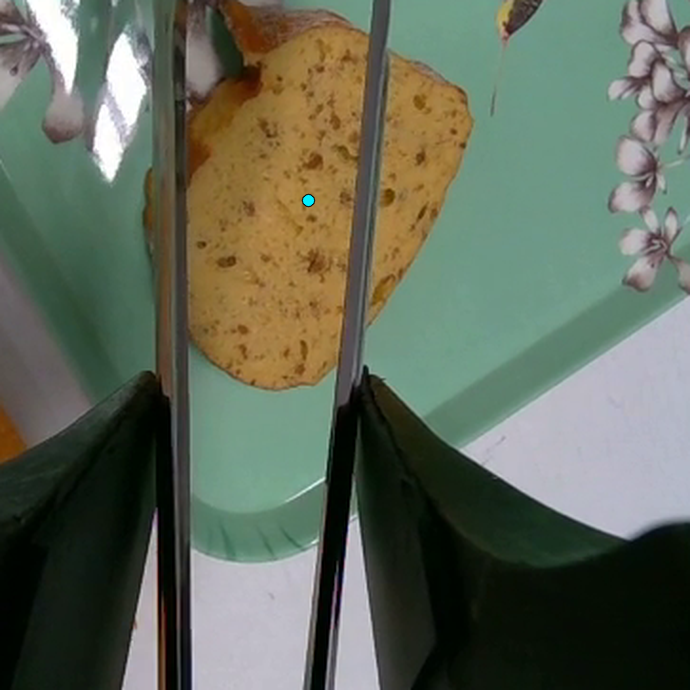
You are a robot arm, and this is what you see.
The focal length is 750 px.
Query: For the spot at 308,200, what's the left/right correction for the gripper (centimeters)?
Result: 1.2cm to the right
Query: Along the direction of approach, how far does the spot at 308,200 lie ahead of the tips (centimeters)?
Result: ~8.5cm
